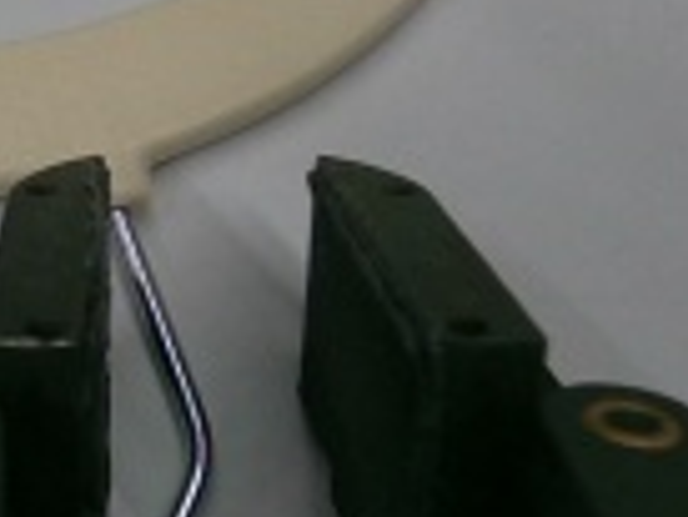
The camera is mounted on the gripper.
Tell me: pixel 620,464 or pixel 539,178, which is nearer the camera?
Pixel 620,464
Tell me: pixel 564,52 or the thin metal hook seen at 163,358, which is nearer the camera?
The thin metal hook seen at 163,358
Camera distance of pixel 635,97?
12.9 cm
